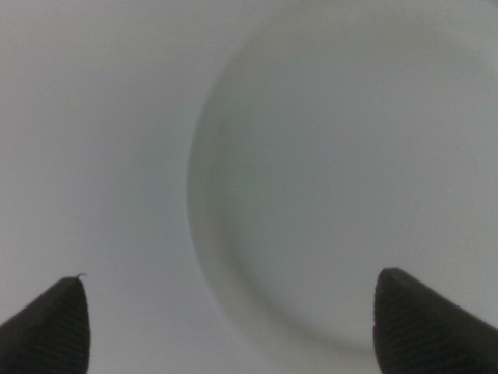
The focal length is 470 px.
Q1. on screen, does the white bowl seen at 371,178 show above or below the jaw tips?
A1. Above.

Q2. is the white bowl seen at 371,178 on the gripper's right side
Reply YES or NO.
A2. YES.

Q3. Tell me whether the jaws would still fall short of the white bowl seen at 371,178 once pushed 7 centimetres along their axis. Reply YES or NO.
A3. YES.

